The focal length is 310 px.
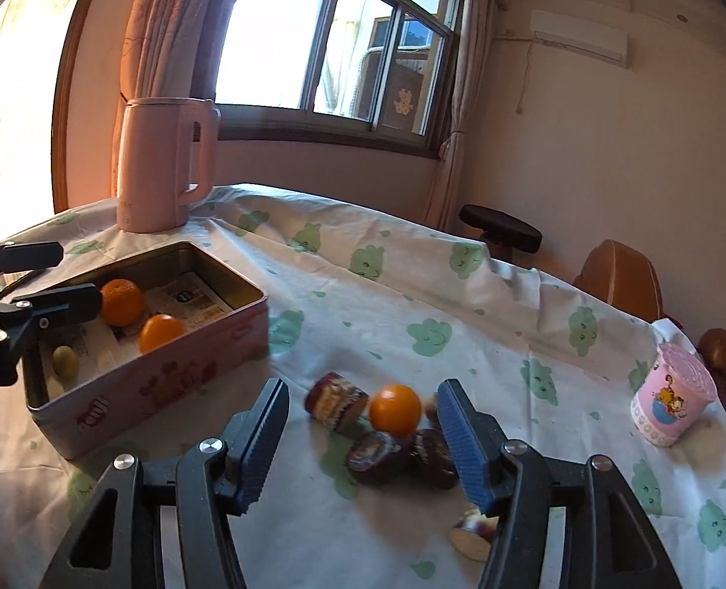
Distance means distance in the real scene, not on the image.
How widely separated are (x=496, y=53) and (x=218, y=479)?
2.904 meters

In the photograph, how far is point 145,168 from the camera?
0.358 m

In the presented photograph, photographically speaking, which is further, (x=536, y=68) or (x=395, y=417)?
(x=536, y=68)

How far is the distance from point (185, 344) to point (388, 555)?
0.564 feet

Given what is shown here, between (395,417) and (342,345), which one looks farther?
(342,345)

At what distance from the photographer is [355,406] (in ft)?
0.591

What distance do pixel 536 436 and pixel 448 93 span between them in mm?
2399

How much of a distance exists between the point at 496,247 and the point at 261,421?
208.0 cm

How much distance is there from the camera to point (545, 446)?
0.634ft

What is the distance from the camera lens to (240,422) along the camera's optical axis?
85 millimetres

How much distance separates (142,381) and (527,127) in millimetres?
2608

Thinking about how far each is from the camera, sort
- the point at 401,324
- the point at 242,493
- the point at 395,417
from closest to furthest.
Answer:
the point at 242,493, the point at 395,417, the point at 401,324

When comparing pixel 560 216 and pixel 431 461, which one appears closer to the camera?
pixel 431 461

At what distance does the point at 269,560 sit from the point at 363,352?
18.2cm

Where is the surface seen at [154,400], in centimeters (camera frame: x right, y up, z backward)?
(-13.6, -6.8, -16.2)

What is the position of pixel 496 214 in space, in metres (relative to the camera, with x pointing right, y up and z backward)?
(0.940, 0.567, -2.023)

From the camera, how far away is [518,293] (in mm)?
340

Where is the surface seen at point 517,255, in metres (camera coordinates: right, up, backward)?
(1.210, 0.316, -2.239)

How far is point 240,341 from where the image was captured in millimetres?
214

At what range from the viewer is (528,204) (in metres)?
2.089

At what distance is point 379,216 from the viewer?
42.5 cm

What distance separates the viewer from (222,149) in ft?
3.544

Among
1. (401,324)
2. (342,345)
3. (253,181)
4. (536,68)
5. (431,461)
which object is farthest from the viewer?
(536,68)
